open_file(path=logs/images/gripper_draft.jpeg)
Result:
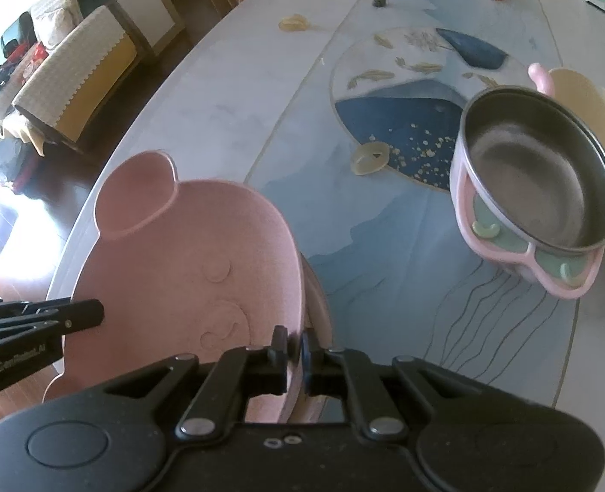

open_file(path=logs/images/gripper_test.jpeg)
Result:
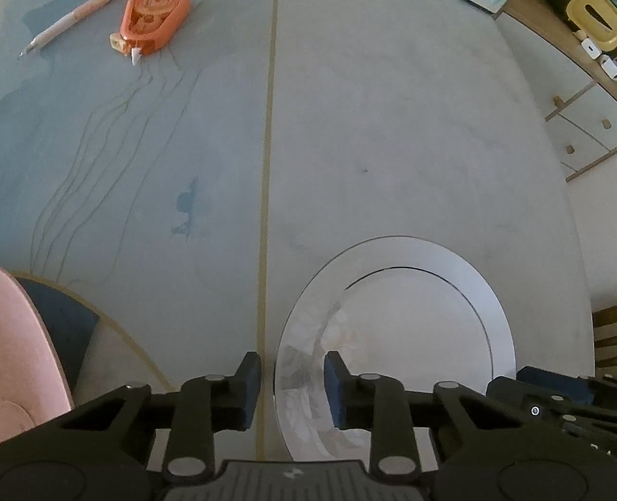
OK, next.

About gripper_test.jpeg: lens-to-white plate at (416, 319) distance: 19.0 cm
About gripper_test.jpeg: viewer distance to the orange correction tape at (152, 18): 20.6 cm
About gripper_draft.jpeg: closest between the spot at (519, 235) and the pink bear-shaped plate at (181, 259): the spot at (519, 235)
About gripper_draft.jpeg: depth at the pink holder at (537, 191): 19.0 cm
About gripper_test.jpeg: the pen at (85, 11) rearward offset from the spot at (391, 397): 11.7 cm
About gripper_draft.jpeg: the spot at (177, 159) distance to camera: 29.4 cm
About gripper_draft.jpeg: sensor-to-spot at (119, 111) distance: 157.2 cm
